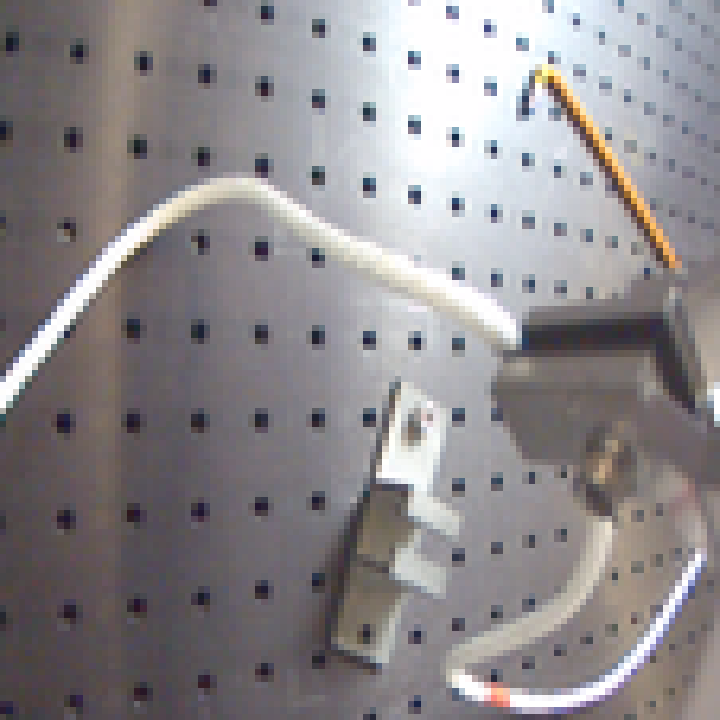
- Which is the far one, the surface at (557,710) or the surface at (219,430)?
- The surface at (557,710) sits farther back.
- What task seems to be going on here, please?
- It looks like a cable is being routed or fitted into a fixture on a perforated board.
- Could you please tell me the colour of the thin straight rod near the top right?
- Orange-yellow
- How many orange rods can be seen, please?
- One
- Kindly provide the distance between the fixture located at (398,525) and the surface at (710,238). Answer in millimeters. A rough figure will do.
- About 335 millimeters.
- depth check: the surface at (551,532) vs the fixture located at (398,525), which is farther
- The more distant is the surface at (551,532).
